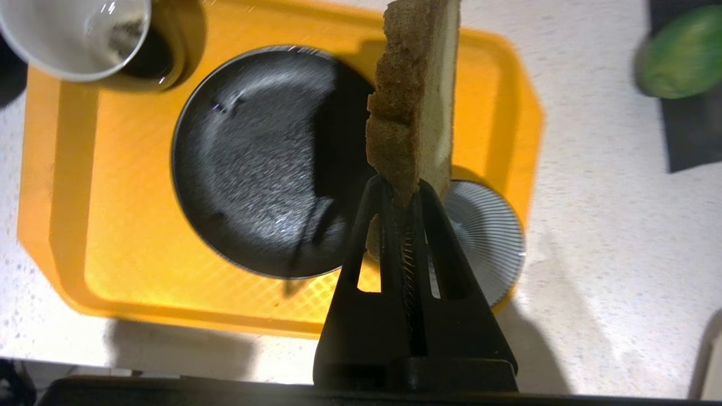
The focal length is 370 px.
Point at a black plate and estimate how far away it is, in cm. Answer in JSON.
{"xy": [260, 163], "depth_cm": 32.9}
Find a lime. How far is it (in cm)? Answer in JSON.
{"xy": [682, 51], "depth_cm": 31.8}
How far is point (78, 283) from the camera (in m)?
0.326
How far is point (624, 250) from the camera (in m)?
0.380
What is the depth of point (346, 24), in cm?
32.8
